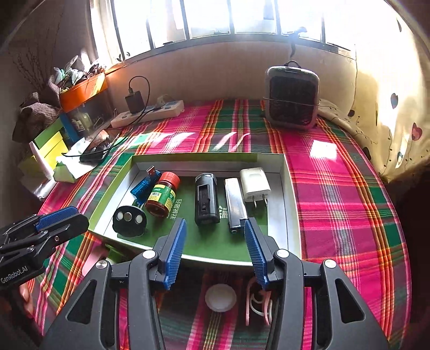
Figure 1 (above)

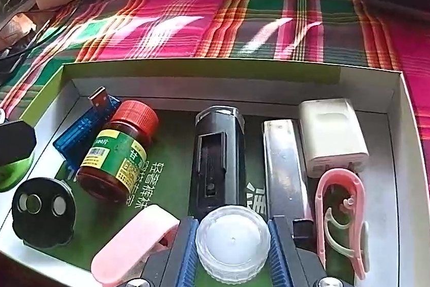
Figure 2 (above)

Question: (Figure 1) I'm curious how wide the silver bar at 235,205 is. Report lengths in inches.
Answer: 0.8 inches

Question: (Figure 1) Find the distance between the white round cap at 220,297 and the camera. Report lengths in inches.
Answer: 4.6 inches

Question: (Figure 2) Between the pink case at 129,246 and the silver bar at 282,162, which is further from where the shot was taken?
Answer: the silver bar

